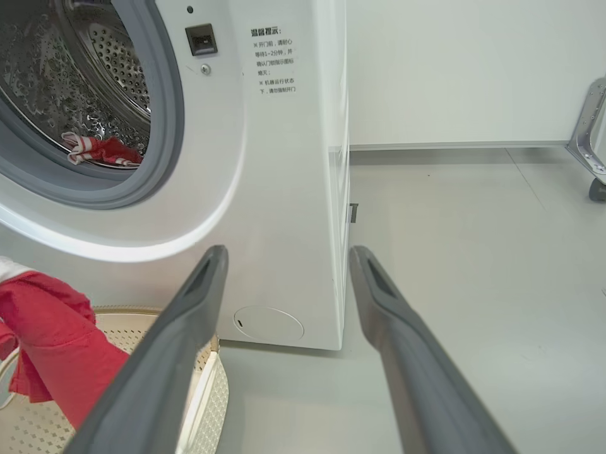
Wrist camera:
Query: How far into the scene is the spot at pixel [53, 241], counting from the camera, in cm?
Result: 38.8 cm.
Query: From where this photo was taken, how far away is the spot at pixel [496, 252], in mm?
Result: 631 mm.
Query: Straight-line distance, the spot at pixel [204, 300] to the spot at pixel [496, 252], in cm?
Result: 68.1 cm.
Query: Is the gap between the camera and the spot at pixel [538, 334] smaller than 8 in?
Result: No.
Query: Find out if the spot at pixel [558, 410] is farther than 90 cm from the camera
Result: No.
